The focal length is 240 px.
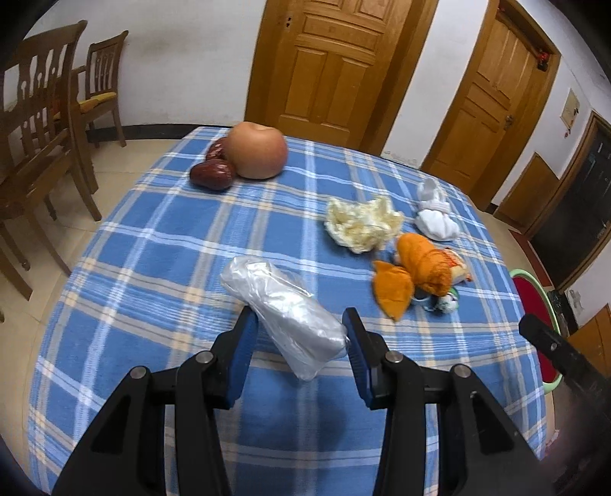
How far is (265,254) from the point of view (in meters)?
0.195

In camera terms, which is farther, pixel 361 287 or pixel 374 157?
pixel 374 157

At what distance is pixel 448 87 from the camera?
104.7 cm

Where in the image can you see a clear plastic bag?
[283,309]

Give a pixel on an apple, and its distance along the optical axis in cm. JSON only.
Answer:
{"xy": [256, 155], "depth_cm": 22.9}

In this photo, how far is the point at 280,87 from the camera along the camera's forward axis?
135.2 centimetres

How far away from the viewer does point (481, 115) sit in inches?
50.76

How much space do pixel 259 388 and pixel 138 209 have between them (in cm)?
20.5

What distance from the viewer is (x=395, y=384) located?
6.4cm

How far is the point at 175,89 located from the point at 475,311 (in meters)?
1.780

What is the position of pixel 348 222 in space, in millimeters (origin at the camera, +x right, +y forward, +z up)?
(40, 201, 26)

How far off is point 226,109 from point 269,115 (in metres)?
0.361

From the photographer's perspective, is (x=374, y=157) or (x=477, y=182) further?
(x=477, y=182)

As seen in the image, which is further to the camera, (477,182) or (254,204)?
(477,182)

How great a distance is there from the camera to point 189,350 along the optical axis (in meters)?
0.130

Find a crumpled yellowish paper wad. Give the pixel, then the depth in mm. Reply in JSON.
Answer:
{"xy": [363, 223], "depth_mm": 190}

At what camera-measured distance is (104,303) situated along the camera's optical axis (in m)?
0.129

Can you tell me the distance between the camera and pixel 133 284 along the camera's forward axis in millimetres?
147

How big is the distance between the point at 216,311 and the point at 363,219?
0.137 metres

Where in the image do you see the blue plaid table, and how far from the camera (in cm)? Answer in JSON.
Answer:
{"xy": [153, 267], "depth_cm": 16.1}

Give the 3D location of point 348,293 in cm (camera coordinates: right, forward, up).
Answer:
(3.7, 18.7, -3.3)
